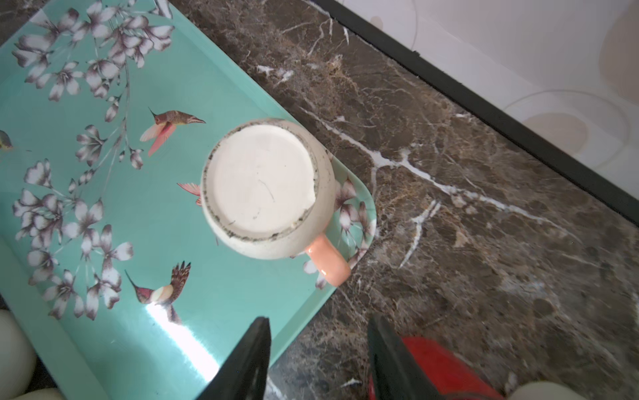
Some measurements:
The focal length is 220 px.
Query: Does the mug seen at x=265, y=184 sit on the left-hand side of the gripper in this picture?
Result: Yep
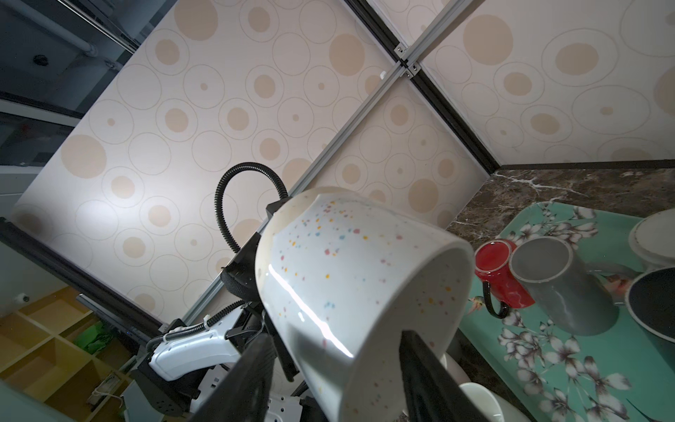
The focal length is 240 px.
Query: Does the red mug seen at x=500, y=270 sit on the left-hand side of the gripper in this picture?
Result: Nope
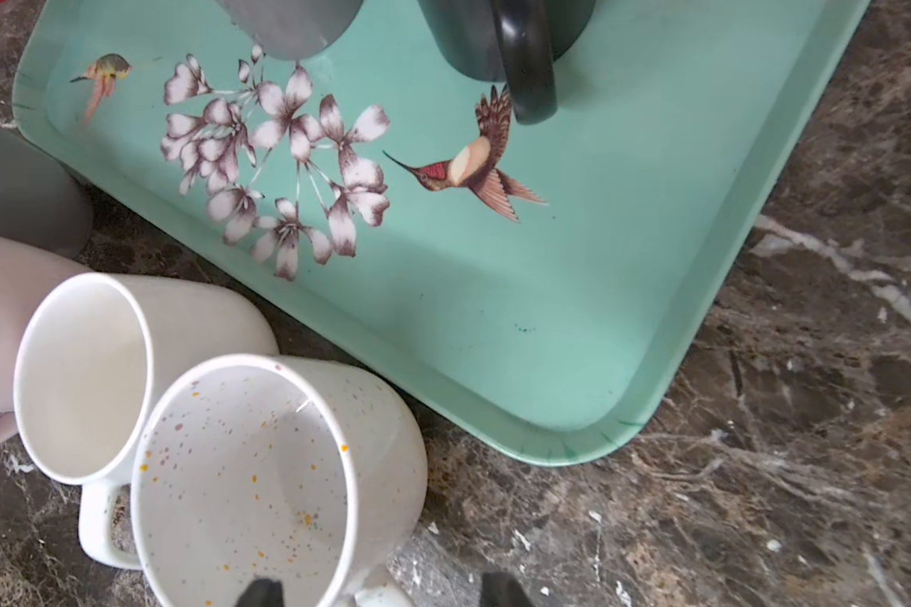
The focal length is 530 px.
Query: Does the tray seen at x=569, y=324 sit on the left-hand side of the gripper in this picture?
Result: Nope
